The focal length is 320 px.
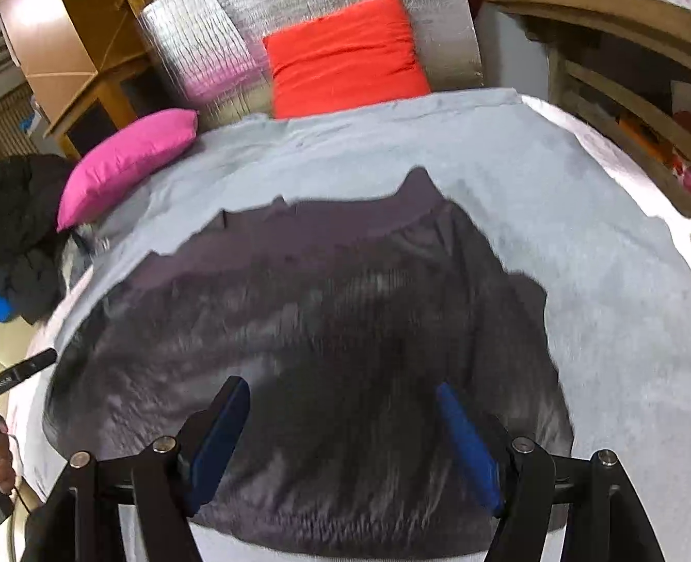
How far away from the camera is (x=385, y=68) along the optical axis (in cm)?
61.1

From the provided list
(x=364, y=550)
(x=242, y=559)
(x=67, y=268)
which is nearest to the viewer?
(x=364, y=550)

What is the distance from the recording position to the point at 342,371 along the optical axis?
0.561 feet

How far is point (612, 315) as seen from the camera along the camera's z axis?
0.589 ft

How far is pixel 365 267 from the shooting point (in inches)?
8.95

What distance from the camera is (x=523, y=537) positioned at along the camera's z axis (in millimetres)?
40

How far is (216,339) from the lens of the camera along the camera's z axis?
0.679ft

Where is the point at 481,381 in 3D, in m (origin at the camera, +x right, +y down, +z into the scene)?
(0.069, 0.050, 0.146)

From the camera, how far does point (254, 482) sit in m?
0.14

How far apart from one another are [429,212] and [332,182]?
191 millimetres

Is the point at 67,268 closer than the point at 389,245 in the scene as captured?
No

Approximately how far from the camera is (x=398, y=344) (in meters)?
0.18

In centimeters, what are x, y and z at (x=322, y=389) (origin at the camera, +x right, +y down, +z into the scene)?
(-1.2, 5.8, 16.5)

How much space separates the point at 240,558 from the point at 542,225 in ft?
1.19

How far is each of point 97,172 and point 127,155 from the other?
83 mm

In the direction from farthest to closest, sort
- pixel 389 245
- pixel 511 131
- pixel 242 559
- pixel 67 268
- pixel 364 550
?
pixel 67 268 → pixel 511 131 → pixel 389 245 → pixel 242 559 → pixel 364 550

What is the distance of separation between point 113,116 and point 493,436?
1133mm

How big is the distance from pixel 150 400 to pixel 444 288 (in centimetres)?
21.0

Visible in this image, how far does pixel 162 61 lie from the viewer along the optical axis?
73.2 cm

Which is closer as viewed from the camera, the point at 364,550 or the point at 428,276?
the point at 364,550

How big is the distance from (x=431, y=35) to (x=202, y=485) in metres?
0.96

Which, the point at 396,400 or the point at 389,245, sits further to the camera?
the point at 389,245

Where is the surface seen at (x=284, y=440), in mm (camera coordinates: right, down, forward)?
(-32, 83, 149)
